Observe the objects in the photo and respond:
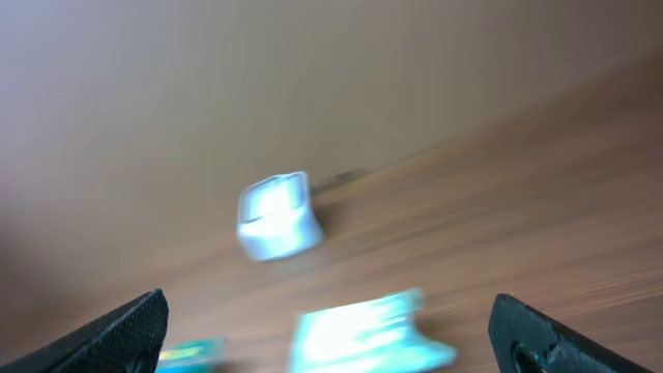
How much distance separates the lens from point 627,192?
0.31 m

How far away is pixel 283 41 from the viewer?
1.765 feet

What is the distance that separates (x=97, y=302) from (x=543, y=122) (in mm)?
983

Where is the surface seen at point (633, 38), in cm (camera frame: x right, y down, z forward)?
(44.3, -21.3, 48.5)

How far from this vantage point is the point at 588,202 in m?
0.33

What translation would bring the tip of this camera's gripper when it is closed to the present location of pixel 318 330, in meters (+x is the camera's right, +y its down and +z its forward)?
(-0.009, 0.100, 0.217)

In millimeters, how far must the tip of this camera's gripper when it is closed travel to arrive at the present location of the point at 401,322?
193

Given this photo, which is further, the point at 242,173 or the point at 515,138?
the point at 242,173

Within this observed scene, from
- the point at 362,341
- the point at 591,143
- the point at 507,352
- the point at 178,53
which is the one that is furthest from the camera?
the point at 178,53

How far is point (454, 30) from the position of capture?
0.50 m

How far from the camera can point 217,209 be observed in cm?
71.3

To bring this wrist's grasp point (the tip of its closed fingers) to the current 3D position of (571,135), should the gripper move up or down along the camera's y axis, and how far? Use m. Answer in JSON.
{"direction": "up", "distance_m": 0.099}

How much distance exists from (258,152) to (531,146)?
0.45m

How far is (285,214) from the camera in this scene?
51.0 centimetres

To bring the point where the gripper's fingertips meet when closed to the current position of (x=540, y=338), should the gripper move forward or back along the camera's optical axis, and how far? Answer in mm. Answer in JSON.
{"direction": "back", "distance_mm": 22}

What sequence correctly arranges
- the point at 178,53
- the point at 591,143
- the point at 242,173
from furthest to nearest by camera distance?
the point at 242,173 → the point at 178,53 → the point at 591,143

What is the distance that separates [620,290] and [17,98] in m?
0.93

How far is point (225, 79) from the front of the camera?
577mm

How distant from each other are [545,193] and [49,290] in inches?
45.66

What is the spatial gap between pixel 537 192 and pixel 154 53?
61.0 centimetres

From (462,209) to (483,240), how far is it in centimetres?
6.6

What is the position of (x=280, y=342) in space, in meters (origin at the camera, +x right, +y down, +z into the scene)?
(-0.054, 0.177, 0.376)

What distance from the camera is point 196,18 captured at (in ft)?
1.75

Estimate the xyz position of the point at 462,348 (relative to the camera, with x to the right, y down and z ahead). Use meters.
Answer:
(0.107, 0.131, 0.267)

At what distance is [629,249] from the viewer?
0.27 metres

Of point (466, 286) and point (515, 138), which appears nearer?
point (466, 286)
